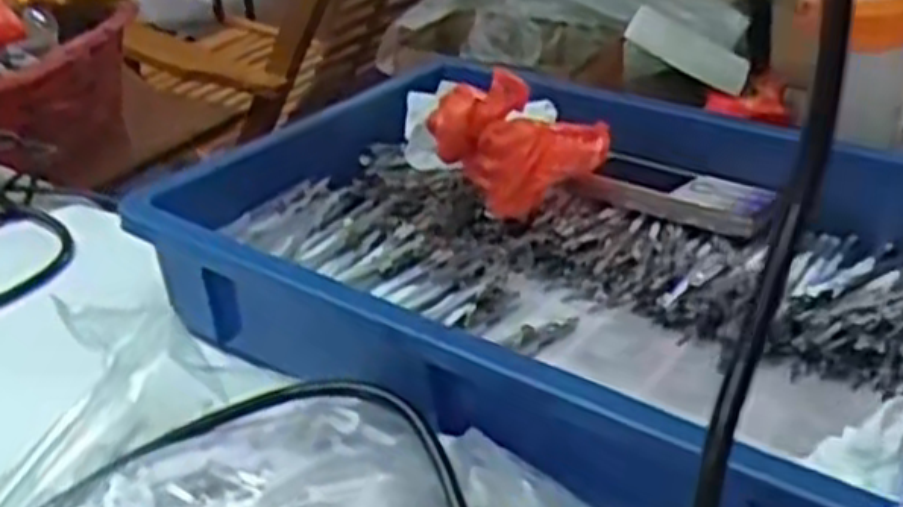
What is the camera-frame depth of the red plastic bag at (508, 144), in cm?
64.1
